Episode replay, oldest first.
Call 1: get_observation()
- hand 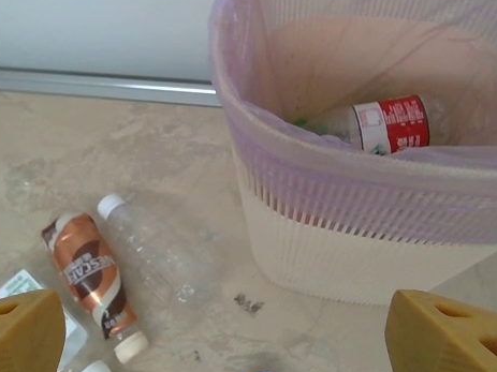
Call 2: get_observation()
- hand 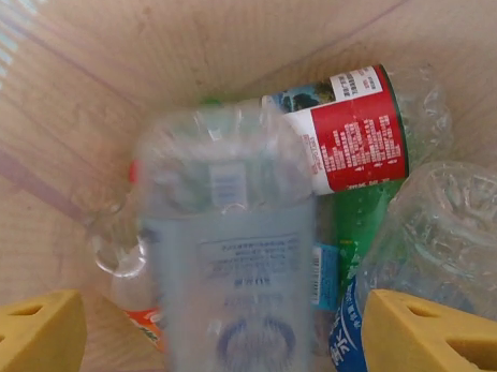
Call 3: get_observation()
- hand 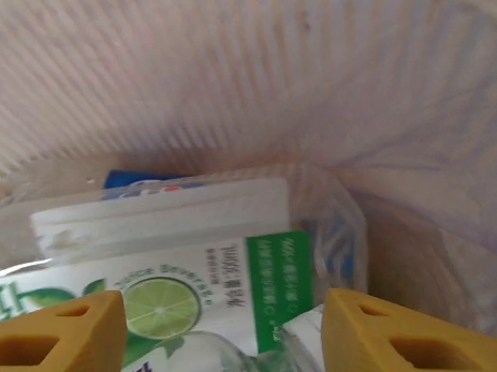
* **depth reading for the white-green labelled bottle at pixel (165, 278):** 12.6 cm
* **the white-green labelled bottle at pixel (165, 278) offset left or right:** 1.8 cm left
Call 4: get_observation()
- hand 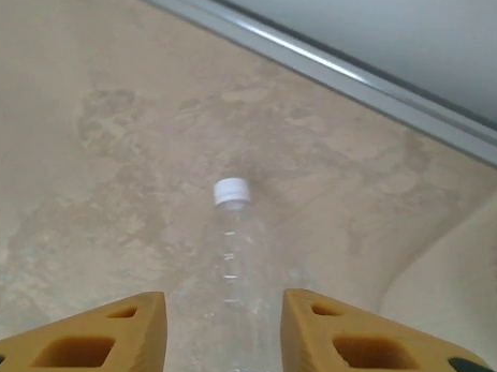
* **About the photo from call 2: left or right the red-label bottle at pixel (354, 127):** right
